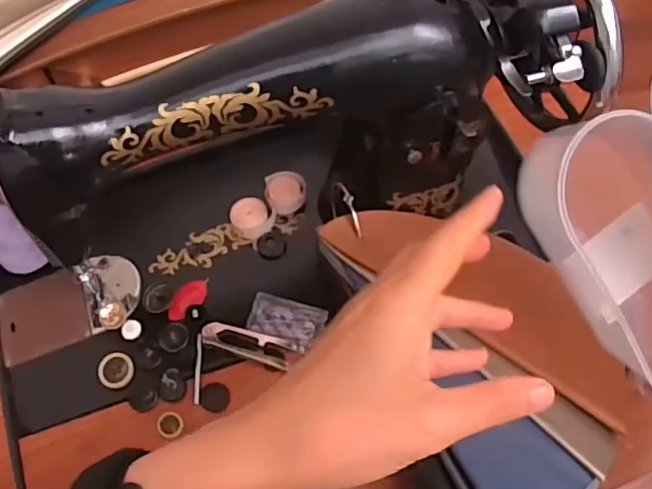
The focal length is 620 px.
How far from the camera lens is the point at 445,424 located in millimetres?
206

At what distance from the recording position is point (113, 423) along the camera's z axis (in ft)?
1.238

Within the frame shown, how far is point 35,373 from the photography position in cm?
40.0

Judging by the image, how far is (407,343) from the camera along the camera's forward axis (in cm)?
21.3

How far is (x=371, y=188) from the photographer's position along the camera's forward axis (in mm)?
400

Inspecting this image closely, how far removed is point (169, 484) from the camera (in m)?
0.201

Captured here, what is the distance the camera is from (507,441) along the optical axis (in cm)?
30.6

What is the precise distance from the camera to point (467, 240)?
9.55 inches
